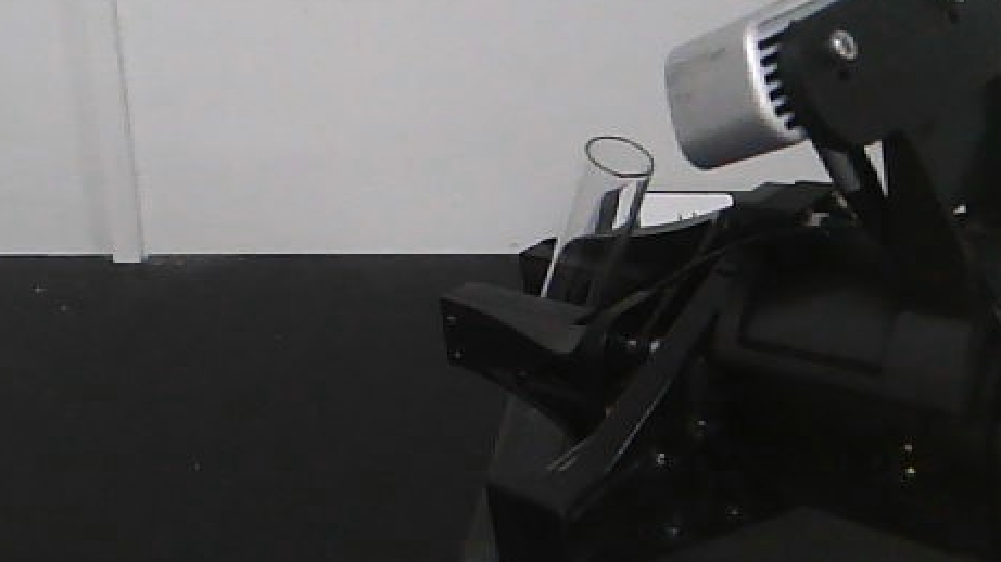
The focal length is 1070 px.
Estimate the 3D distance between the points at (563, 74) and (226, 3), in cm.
29.6
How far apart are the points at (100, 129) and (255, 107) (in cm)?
13.8
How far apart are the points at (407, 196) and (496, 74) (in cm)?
14.3
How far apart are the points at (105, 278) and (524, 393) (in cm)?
76.3
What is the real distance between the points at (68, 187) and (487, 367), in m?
0.767
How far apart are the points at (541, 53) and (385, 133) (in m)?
0.155
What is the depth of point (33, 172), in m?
0.975
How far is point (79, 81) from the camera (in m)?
0.933
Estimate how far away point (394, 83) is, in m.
0.938
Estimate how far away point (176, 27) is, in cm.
91.2
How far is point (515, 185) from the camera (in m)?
0.980
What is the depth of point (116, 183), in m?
0.962
